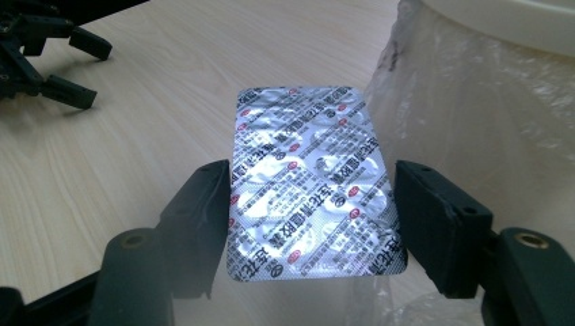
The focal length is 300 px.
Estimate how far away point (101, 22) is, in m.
0.433
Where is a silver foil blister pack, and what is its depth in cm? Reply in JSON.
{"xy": [313, 227], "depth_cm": 8.3}
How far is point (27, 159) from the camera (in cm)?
26.1
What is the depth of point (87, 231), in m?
0.212
